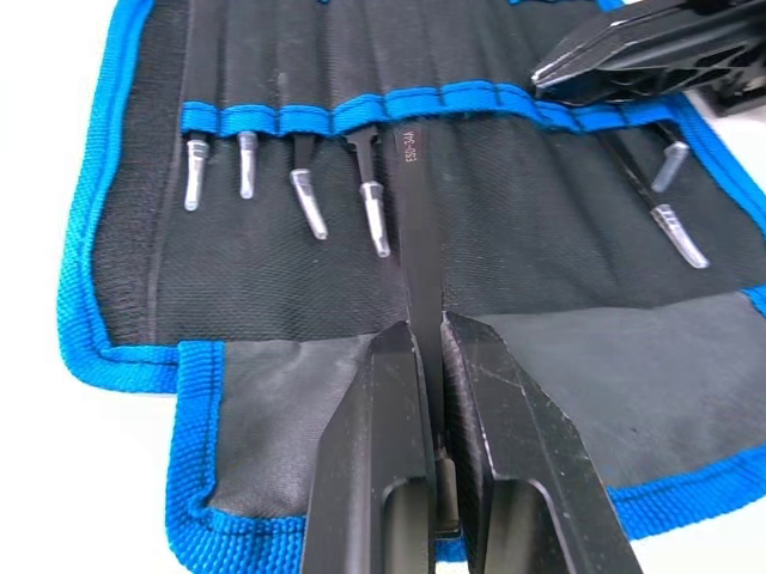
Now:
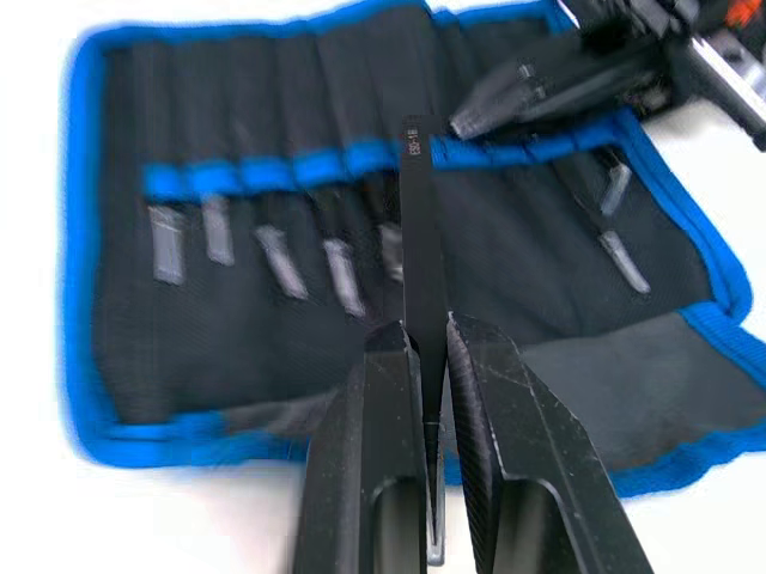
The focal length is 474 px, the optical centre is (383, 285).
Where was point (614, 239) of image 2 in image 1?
[668, 213]
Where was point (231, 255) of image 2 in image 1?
[256, 189]
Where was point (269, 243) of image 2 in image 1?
[300, 185]
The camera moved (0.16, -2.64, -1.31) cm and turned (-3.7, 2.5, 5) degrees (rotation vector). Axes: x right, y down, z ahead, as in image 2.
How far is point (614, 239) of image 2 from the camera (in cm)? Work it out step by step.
In image 1: (668, 213)
Lens distortion: small
With the camera's turn undone = (668, 213) rotated by (3.7, -2.5, -5) degrees = (636, 160)
Parallax in y = 160 − 239 = -79 px
Pixels from centre = 160 − 285 = -125 px
Depth = (focal length × move down − pixels from centre × move ahead) ÷ parallax = (474 × (-2.64) − (-125) × (-1.31)) ÷ (-79) = (-1251.36 − 163.75) ÷ (-79) = -1415.11 ÷ (-79) = 17.9 cm
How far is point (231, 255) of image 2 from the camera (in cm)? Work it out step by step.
In image 1: (256, 189)
Lens distortion: small
With the camera's turn undone = (256, 189) rotated by (3.7, -2.5, -5) degrees = (222, 168)
Parallax in y = 168 − 255 = -87 px
Pixels from centre = 168 − 285 = -117 px
Depth = (focal length × move down − pixels from centre × move ahead) ÷ parallax = (474 × (-2.64) − (-117) × (-1.31)) ÷ (-87) = (-1251.36 − 153.27) ÷ (-87) = -1404.63 ÷ (-87) = 16.1 cm
